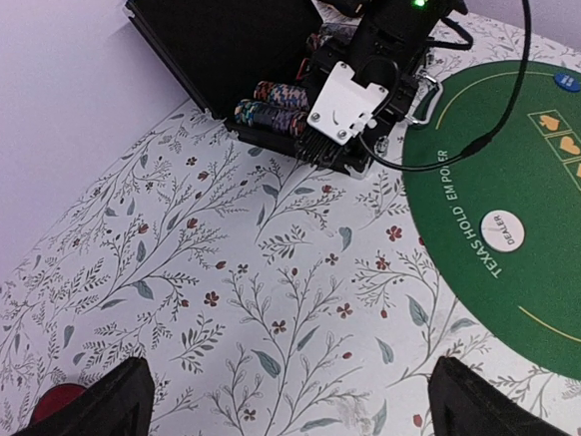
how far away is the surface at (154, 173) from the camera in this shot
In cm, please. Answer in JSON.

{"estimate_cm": 47.0}

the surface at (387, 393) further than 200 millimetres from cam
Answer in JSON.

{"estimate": true}

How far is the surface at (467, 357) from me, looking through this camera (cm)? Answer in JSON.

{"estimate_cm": 24.9}

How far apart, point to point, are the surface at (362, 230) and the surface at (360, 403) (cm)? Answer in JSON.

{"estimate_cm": 16.8}

